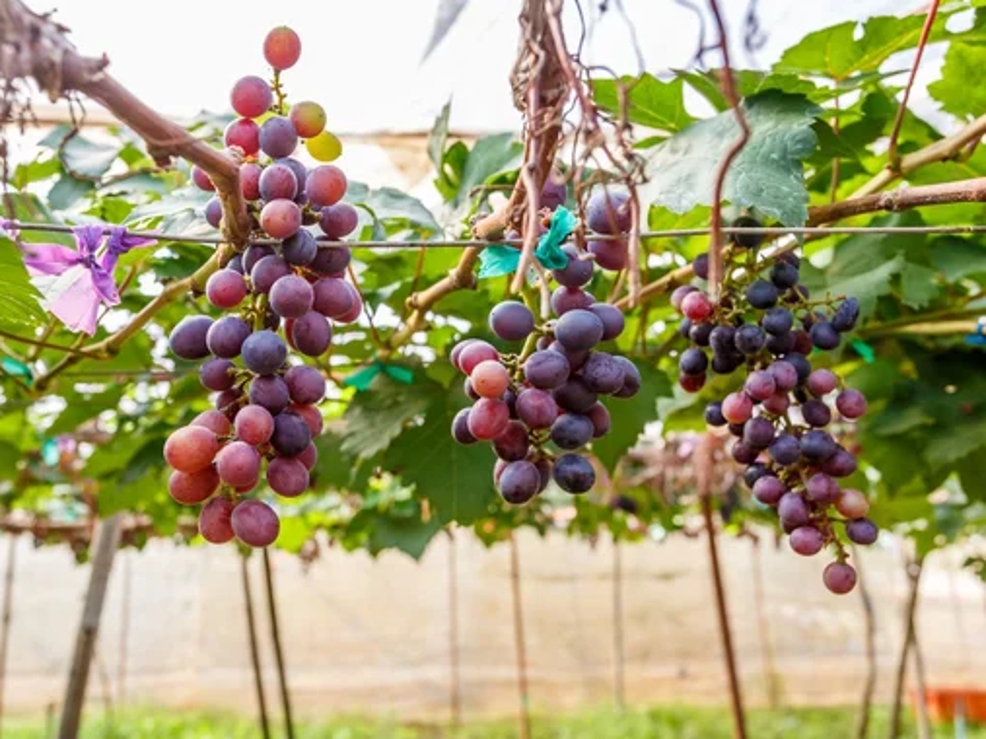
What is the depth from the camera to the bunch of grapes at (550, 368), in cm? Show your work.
Opposite edges: (563, 206), (565, 492)
True size across the view ~ 25.2 cm
Size in the image = sqrt((565 - 563)**2 + (492 - 206)**2) = 286 px
Focal length ~ 960 px
Distance = focal length * true size / size in the image = 960 * 25.2 / 286 = 84.6 cm
